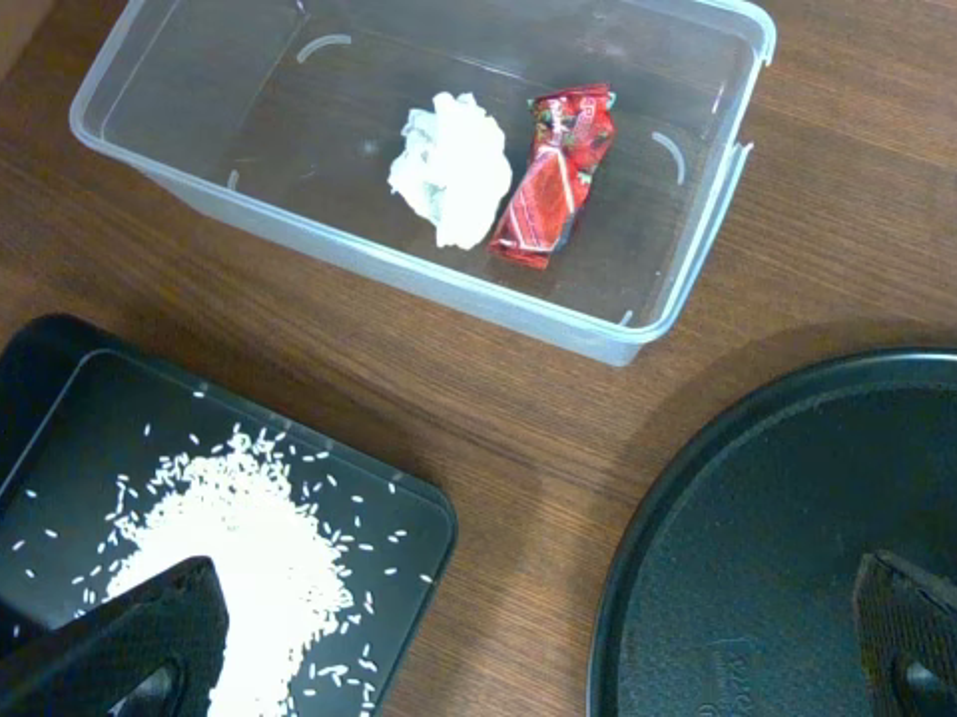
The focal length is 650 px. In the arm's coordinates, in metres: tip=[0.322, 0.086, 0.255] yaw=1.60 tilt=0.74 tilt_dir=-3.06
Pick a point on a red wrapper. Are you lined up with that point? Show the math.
Red wrapper: at (571, 112)
Where the gripper would land if it went straight down: (563, 559)
Gap right in the image ~ 0.007 m
Gap up in the image ~ 0.258 m
Image right, in the arm's axes = (cos(yaw), sin(yaw)) = (cos(1.60), sin(1.60)) = (-0.029, 1.000)
Image up, in the arm's axes = (-sin(yaw), cos(yaw)) = (-1.000, -0.029)
Move = gap right * image right + gap up * image up = 0.007 * (-0.029, 1.000) + 0.258 * (-1.000, -0.029) = (-0.258, 0.000) m
Goal = tip + move = (0.322, 0.086) + (-0.258, 0.000) = (0.064, 0.086) m
Distance to move = sqrt((-0.258)**2 + 0.000**2) = 0.258 m
Lined up (within 0.02 m)? 0.258 >= 0.02, so no
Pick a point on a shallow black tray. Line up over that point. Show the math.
Shallow black tray: at (956, 459)
Where the gripper would land if it went straight down: (563, 559)
Gap right in the image ~ 0.215 m
Gap up in the image ~ 0.053 m
Image right, in the arm's axes = (cos(yaw), sin(yaw)) = (cos(1.60), sin(1.60)) = (-0.029, 1.000)
Image up, in the arm's axes = (-sin(yaw), cos(yaw)) = (-1.000, -0.029)
Move = gap right * image right + gap up * image up = 0.215 * (-0.029, 1.000) + 0.053 * (-1.000, -0.029) = (-0.059, 0.213) m
Goal = tip + move = (0.322, 0.086) + (-0.059, 0.213) = (0.263, 0.299) m
Distance to move = sqrt((-0.059)**2 + 0.213**2) = 0.221 m
Lined up before the move (within 0.02 m)? 0.221 >= 0.02, so no
